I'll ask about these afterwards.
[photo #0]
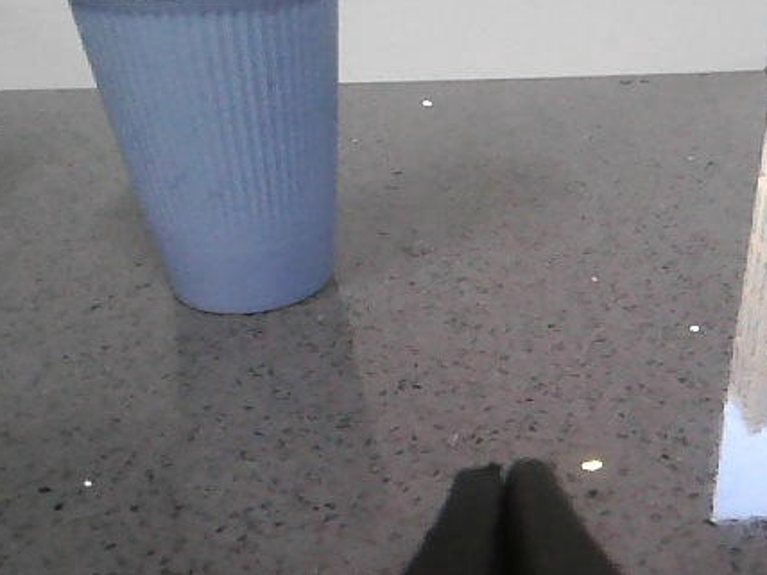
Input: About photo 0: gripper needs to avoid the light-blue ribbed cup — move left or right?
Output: Right.
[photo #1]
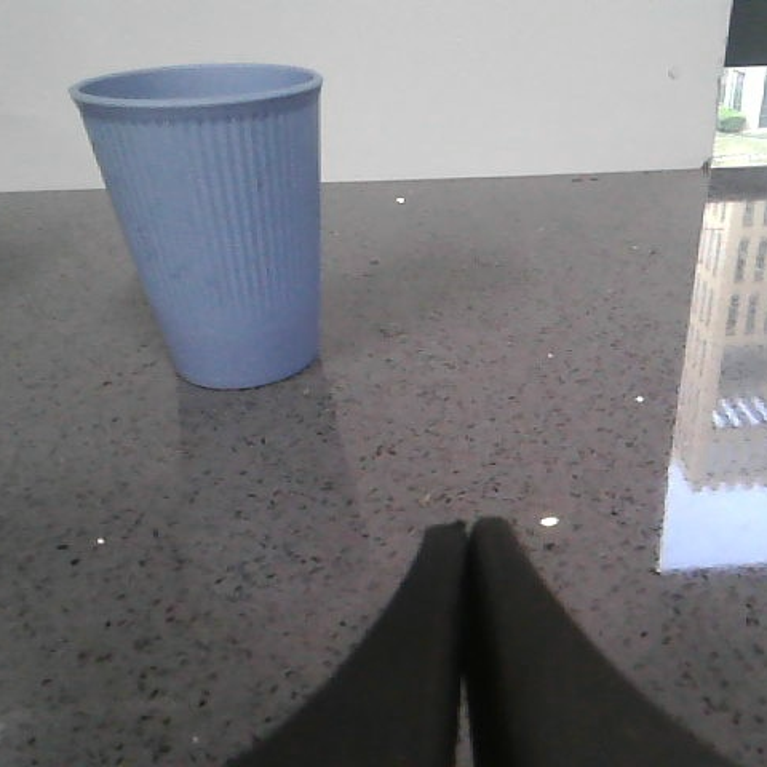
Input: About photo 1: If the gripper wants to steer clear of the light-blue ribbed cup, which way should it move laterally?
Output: Right.
